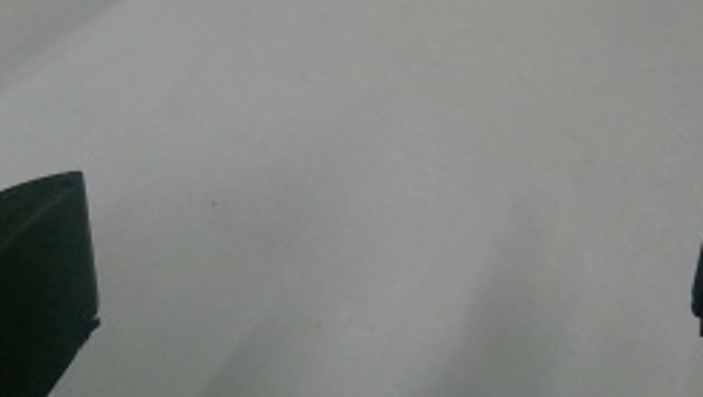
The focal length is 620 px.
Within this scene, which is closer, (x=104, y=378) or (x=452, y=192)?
(x=104, y=378)

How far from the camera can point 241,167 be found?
0.161 m

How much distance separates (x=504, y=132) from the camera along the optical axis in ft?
0.595

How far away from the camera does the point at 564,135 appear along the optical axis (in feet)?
0.605

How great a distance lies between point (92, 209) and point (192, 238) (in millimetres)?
25

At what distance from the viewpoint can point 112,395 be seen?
0.407 ft

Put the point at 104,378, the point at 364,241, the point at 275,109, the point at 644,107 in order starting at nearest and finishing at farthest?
the point at 104,378 < the point at 364,241 < the point at 275,109 < the point at 644,107

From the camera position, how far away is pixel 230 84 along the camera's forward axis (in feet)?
0.583

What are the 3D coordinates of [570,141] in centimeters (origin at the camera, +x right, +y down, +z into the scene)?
(6.4, -1.7, 18.3)

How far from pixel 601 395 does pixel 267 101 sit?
0.366ft

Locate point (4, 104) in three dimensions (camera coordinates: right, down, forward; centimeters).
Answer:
(-9.3, -2.5, 16.2)

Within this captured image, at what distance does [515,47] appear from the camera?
0.206 metres

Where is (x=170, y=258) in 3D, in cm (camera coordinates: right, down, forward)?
(-4.2, 1.4, 14.3)

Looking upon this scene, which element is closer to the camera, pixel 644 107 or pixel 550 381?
pixel 550 381

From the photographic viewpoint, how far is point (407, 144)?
174 mm

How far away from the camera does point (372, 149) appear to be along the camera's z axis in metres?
0.171

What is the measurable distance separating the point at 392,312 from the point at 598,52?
12.6 cm

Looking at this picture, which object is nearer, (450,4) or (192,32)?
(192,32)

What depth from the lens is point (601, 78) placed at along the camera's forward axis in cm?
20.2

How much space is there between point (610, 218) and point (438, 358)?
66mm

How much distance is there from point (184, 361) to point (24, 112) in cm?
8.3

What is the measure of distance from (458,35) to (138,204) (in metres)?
0.118

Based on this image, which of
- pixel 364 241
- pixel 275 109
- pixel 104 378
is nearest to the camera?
pixel 104 378
